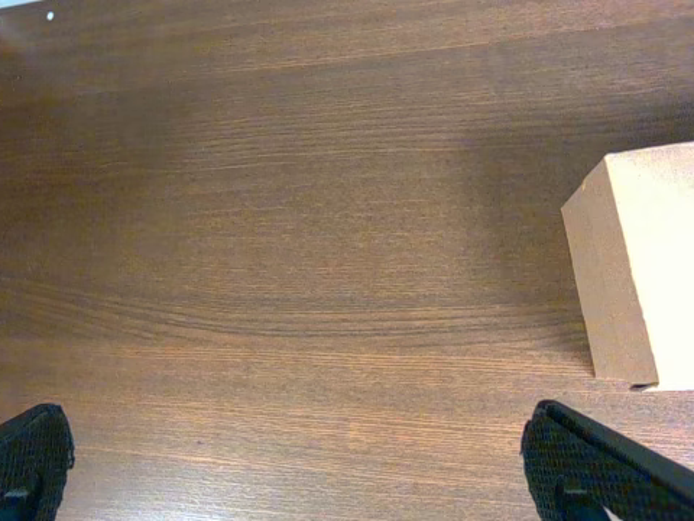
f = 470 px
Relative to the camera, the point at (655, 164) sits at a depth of 29 centimeters.
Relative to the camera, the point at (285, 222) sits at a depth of 43 centimeters.
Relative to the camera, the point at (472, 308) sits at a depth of 39 centimeters.
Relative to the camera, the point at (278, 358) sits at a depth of 40 centimeters.
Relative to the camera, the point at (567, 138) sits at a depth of 41 centimeters.
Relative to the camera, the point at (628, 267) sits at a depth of 28 centimeters.
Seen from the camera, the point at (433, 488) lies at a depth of 36 centimeters.
